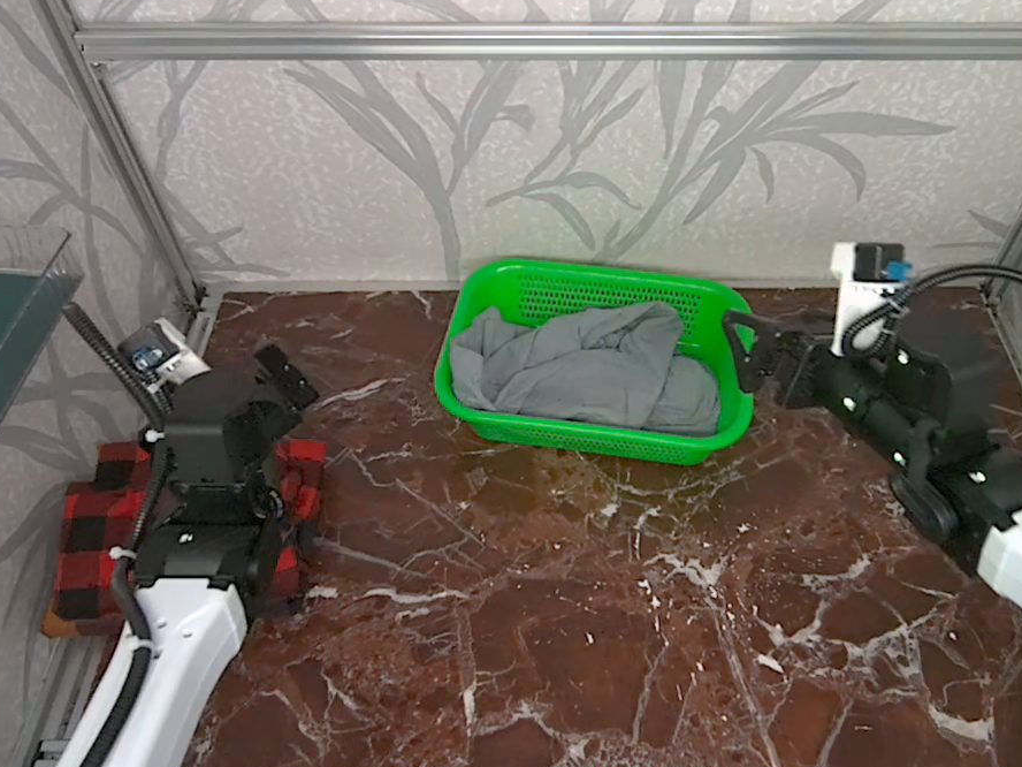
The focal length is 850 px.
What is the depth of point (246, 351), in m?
1.18
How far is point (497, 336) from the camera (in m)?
1.12
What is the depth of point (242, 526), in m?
0.60
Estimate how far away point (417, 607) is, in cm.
94.0
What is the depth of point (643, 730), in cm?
85.3
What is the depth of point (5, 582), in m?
0.89
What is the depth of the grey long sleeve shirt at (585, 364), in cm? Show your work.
Opposite edges: (585, 305), (585, 423)
Actual span ~ 15.3 cm
Span in the image = 423 - 305 = 118 px
Distance from the camera = focal length * actual span / span in the image = 850 * 15.3 / 118 = 110.2 cm
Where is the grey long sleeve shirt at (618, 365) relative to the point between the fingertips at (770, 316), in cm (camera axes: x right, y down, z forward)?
-11.8, 4.7, 31.2
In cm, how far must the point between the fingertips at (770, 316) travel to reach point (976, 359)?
23.2
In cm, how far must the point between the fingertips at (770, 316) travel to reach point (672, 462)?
31.1
